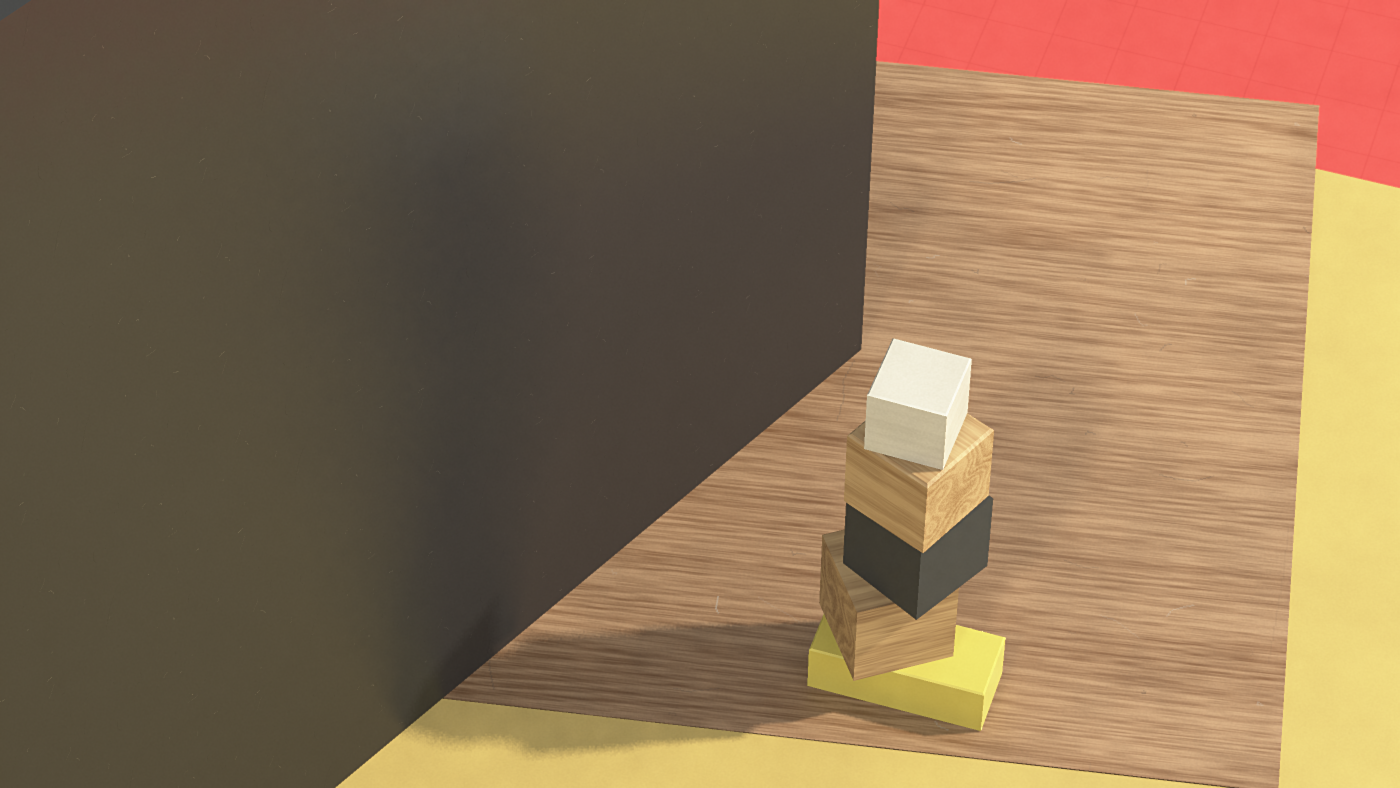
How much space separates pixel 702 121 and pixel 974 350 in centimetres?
20.7

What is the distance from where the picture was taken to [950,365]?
1.332 m

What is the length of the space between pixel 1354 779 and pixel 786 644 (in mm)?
190

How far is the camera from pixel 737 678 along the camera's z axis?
1.433m

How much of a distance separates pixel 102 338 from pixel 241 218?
0.053 m

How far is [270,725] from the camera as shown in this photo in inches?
53.10

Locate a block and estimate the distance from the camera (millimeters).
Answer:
(919, 488), 1336 millimeters

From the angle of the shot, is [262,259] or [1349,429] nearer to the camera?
[262,259]

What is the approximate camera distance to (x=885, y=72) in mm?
1630

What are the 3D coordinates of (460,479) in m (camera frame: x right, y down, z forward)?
(-0.074, 0.027, 1.362)

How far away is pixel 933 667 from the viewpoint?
141.2cm

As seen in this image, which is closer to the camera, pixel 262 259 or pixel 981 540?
pixel 262 259

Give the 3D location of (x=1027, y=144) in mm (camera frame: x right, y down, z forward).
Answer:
(120, -91, 1604)

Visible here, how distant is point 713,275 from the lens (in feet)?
4.664

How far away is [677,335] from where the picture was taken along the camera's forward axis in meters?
1.423

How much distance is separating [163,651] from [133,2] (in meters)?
0.244

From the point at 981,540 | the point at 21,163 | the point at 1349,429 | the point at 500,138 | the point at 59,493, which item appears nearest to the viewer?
the point at 21,163

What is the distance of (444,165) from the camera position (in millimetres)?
1261
